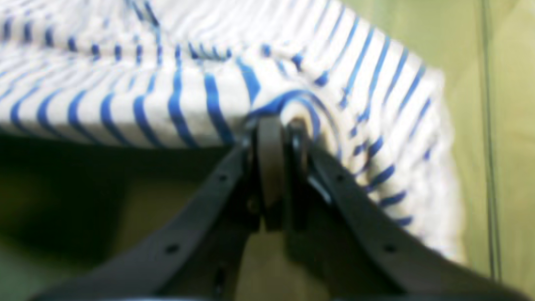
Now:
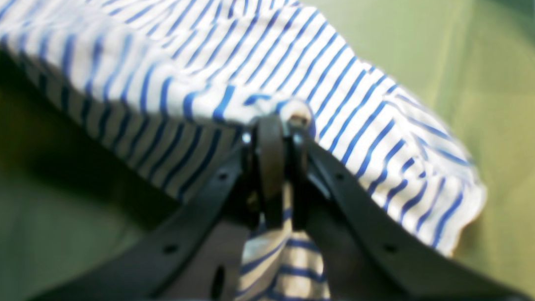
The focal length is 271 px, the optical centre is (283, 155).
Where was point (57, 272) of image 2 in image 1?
[20, 263]
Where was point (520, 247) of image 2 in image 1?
[467, 135]
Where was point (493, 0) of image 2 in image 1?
out of view
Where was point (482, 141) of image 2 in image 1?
[420, 47]
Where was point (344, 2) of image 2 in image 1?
out of view
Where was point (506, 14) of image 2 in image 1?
out of view
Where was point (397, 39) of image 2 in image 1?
out of view
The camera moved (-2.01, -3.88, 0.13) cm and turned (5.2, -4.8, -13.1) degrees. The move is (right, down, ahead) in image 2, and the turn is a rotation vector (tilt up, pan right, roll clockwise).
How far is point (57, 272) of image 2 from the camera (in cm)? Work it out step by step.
Match in image 1: (20, 263)
Lens distortion: small
With the camera's turn undone = (20, 263) rotated by (-5.2, 4.8, 13.1) degrees = (35, 225)
Parallax in y = 225 - 272 = -47 px
Pixels from centre = 225 - 155 = 70 px
Depth = (focal length * move down - pixels from centre * move ahead) / parallax = (271 * (-3.88) - 70 * 0.13) / (-47) = (-1051.48 - 9.1) / (-47) = -1060.58 / (-47) = 22.6 cm
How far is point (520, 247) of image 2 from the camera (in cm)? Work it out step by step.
Match in image 1: (467, 135)
Lens distortion: small
With the camera's turn undone = (467, 135) rotated by (-5.2, 4.8, 13.1) degrees = (500, 207)
Parallax in y = 207 - 247 = -40 px
Pixels from centre = 207 - 155 = 52 px
Depth = (focal length * move down - pixels from centre * move ahead) / parallax = (271 * (-3.88) - 52 * 0.13) / (-40) = (-1051.48 - 6.76) / (-40) = -1058.24 / (-40) = 26.5 cm
